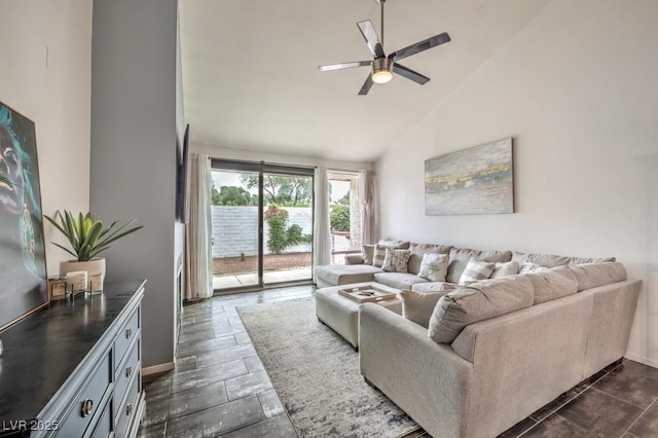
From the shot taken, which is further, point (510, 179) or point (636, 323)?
point (510, 179)

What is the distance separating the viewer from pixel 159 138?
2.20 metres

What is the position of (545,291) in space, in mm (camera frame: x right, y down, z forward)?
(1325, 444, 1673)

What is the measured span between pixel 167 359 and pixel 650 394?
370cm

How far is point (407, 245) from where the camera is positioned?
4.62 metres

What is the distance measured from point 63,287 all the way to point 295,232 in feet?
13.2

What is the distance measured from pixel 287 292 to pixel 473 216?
3148 millimetres

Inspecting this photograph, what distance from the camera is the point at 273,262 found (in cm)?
517

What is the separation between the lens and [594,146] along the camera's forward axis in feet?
8.75

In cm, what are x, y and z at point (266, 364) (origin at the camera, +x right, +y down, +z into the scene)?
(-55, 128, 240)

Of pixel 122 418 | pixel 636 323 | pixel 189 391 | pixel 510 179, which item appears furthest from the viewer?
pixel 510 179

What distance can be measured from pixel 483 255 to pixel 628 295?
1.30 metres

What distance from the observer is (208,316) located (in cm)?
357

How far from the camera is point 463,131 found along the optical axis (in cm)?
392

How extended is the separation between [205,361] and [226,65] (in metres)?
3.06

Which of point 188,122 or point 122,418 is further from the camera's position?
point 188,122

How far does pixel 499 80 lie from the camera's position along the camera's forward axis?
11.3 feet

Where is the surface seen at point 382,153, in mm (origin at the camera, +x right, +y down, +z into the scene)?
(1098, -1327, 5555)

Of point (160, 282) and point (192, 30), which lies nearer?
point (160, 282)

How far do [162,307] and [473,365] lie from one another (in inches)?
88.6

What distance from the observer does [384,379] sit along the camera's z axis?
1.88m

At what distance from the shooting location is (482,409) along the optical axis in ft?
4.51

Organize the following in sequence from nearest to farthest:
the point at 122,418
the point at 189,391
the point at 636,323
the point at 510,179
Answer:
the point at 122,418 < the point at 189,391 < the point at 636,323 < the point at 510,179
